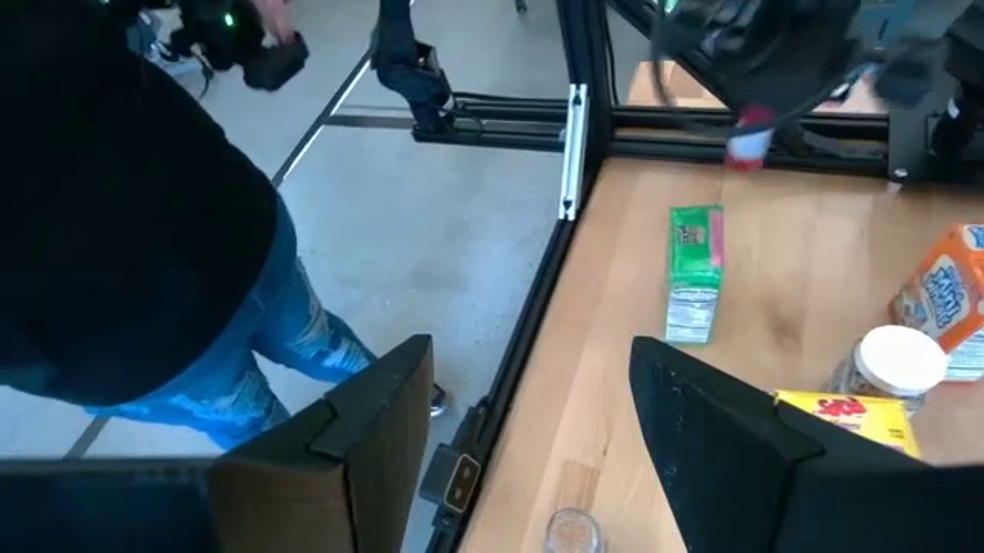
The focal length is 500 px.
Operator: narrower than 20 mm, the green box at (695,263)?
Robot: no
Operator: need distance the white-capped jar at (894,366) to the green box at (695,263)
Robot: approx. 137 mm
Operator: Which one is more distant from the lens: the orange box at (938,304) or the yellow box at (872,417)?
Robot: the orange box
